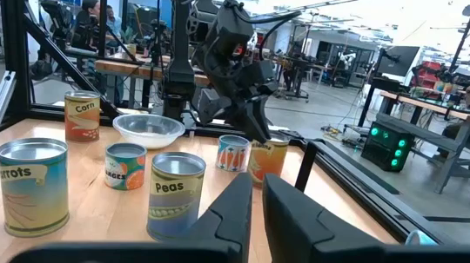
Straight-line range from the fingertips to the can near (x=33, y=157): 30.5 cm.
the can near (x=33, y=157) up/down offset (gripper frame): Down: 7.2 cm.
